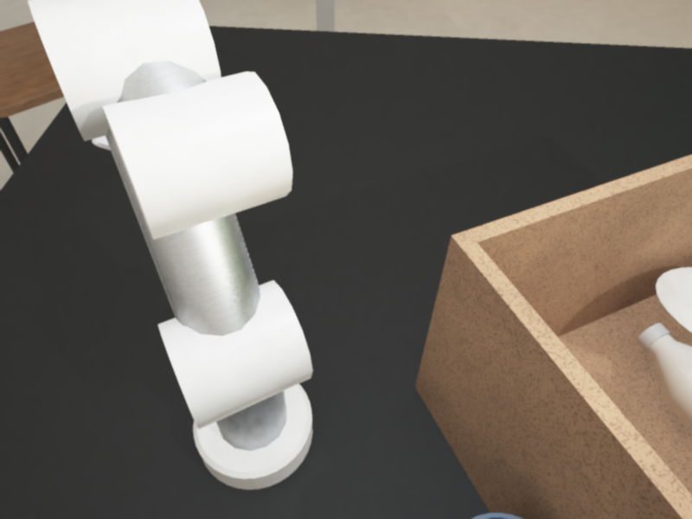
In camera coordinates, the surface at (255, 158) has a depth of three hundred two millimetres.
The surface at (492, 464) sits four hundred twenty-five millimetres from the camera.
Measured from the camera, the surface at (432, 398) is five hundred four millimetres away.
